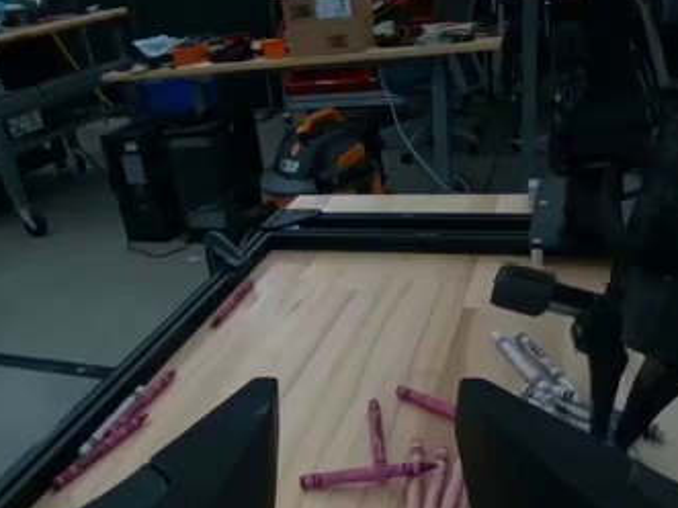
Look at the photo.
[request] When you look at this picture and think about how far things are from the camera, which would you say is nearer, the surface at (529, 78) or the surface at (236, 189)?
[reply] surface at (529, 78)
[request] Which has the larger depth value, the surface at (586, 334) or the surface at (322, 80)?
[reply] surface at (322, 80)
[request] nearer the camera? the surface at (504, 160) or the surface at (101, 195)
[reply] surface at (504, 160)
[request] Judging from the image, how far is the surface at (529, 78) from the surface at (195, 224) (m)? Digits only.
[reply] 1.60
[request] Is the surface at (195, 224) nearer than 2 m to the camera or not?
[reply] No
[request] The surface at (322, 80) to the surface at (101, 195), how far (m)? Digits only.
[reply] 1.50
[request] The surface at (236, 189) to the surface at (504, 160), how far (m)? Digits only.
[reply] 1.28
